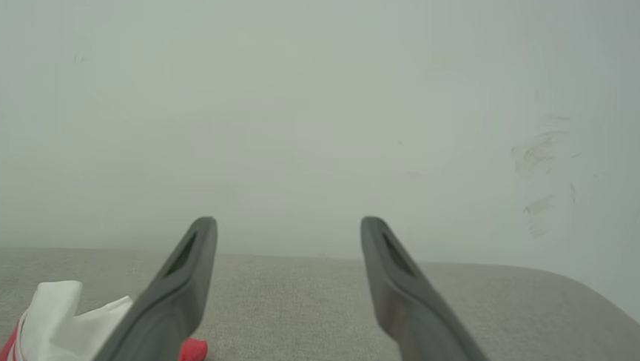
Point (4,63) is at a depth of 54.7 cm.
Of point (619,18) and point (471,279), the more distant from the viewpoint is point (619,18).
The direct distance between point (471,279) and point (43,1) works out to 72.6 cm.
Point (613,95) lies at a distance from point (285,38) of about 49.2 cm.
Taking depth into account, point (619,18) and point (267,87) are 50.4 cm apart.
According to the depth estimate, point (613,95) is 56.7 cm from the camera.
